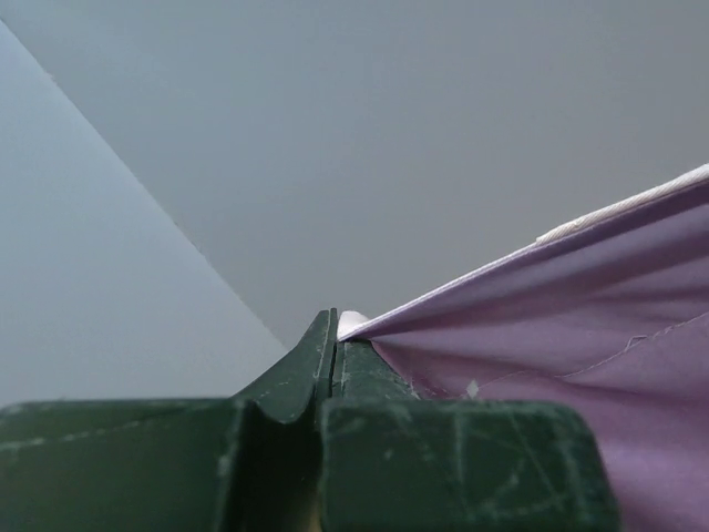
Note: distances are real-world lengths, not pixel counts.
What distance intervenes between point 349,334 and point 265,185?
486 mm

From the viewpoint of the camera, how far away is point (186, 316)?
0.556 metres

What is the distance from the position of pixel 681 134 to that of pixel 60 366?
0.687 meters

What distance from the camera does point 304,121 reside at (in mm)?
520

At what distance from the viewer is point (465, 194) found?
0.545 m

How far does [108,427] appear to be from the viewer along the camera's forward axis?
0.107ft

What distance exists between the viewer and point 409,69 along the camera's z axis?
475 mm

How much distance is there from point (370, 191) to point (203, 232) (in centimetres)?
24.8

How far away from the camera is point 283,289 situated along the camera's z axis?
0.656m

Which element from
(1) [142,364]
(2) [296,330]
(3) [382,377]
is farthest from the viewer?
(2) [296,330]

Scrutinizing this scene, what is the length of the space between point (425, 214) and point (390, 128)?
0.120 m

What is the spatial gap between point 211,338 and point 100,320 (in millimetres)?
153

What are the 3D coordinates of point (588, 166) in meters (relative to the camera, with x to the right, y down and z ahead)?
(0.274, -0.125, 0.510)

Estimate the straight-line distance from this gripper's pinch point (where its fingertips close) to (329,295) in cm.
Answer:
50.4

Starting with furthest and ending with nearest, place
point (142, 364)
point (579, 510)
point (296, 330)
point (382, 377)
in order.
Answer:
point (296, 330) > point (142, 364) > point (382, 377) > point (579, 510)

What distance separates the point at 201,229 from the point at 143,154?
0.122 meters

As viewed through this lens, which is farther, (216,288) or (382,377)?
(216,288)

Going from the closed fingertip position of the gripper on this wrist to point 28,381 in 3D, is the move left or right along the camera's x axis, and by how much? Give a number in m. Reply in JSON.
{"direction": "left", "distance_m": 0.278}

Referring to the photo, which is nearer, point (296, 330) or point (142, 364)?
point (142, 364)

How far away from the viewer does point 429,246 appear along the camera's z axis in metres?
0.591

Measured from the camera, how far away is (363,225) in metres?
0.583

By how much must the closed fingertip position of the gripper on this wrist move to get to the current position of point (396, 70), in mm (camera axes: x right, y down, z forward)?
(48, -240, 328)

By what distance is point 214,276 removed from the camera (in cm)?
63.3

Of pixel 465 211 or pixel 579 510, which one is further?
pixel 465 211

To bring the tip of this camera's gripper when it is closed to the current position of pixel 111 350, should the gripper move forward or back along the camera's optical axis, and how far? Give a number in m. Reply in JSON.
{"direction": "forward", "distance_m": 0.297}

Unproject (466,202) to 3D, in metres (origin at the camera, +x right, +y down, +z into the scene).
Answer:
(0.139, -0.089, 0.550)

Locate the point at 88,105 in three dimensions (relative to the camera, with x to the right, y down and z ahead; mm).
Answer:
(-341, -211, 543)
